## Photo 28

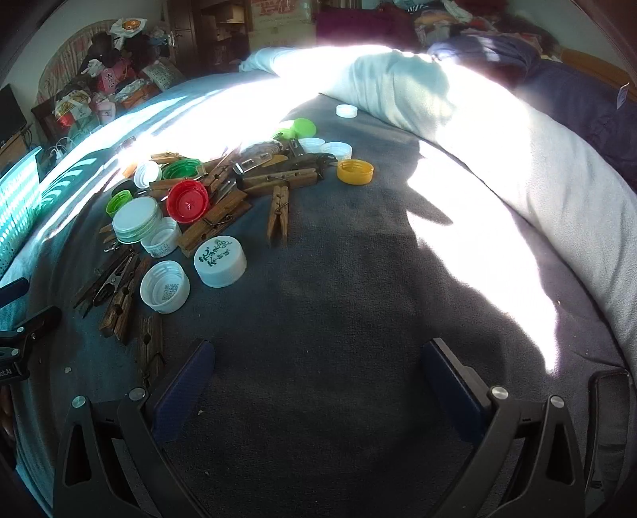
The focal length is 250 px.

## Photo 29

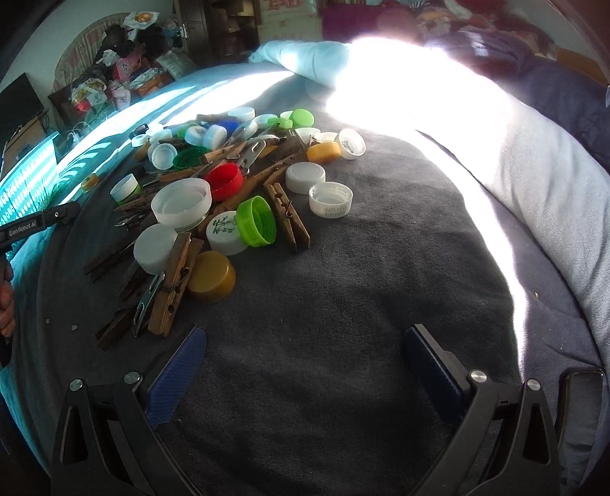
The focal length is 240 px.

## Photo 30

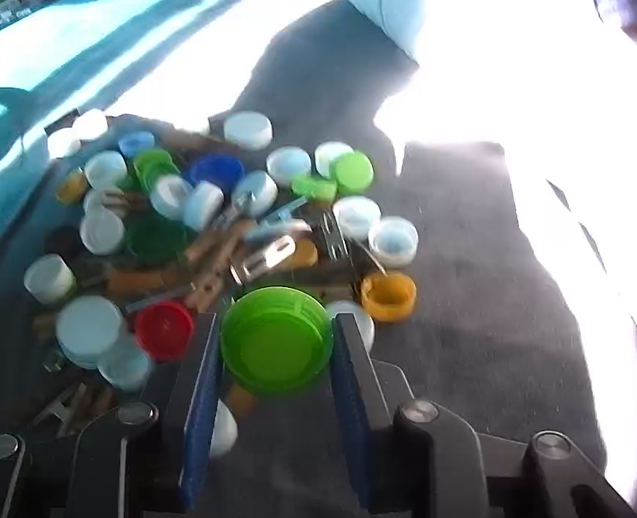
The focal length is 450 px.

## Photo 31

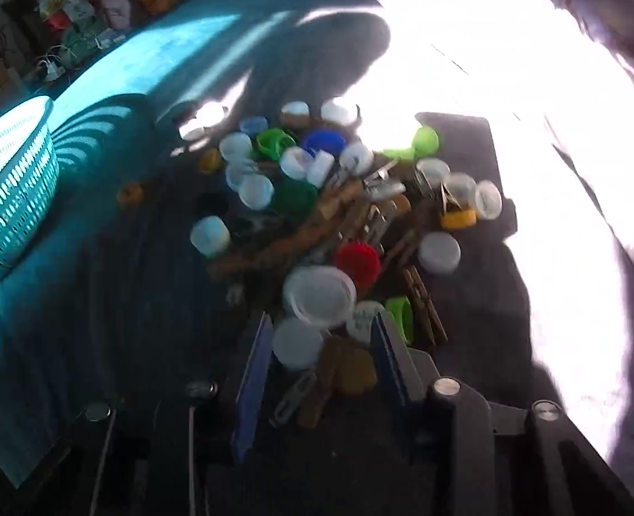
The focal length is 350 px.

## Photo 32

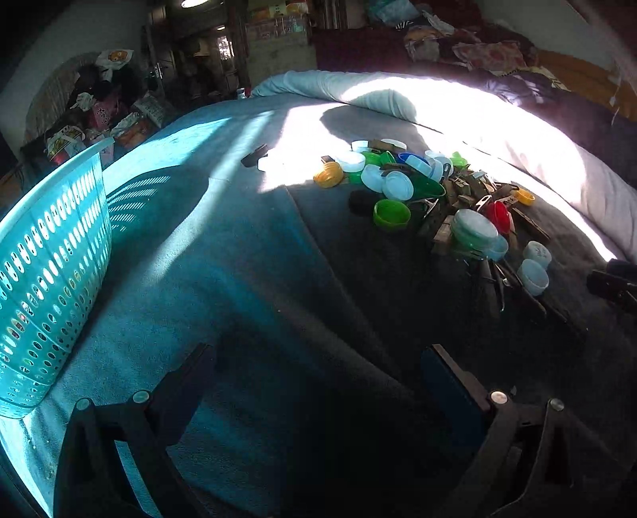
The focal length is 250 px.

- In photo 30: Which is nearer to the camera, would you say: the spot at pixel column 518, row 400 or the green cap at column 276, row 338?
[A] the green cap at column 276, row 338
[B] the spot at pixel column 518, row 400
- [A] the green cap at column 276, row 338
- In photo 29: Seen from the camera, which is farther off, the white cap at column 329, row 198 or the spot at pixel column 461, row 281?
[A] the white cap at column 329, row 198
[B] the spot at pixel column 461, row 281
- [A] the white cap at column 329, row 198
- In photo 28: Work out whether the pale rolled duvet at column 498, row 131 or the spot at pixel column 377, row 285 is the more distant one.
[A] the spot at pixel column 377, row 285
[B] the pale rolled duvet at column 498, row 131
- [B] the pale rolled duvet at column 498, row 131
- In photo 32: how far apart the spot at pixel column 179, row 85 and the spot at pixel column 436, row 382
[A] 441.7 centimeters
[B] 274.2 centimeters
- [B] 274.2 centimeters
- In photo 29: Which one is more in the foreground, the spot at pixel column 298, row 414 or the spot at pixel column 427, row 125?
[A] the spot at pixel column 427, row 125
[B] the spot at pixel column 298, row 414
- [B] the spot at pixel column 298, row 414
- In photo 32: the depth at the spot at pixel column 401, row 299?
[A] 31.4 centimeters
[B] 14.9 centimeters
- [B] 14.9 centimeters
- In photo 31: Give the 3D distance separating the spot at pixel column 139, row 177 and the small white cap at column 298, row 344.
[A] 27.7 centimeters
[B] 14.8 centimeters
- [A] 27.7 centimeters
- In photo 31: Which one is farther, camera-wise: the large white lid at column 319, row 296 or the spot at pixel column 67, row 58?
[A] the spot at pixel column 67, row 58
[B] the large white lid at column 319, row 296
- [A] the spot at pixel column 67, row 58
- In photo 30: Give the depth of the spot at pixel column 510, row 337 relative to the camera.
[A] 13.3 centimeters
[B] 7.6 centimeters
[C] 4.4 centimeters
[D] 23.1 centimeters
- [D] 23.1 centimeters
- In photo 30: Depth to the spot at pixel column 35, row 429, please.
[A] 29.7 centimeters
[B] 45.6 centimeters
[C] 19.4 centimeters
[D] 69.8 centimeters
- [C] 19.4 centimeters
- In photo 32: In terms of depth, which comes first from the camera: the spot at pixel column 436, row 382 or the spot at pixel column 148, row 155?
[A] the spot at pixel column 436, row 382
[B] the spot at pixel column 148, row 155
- [A] the spot at pixel column 436, row 382
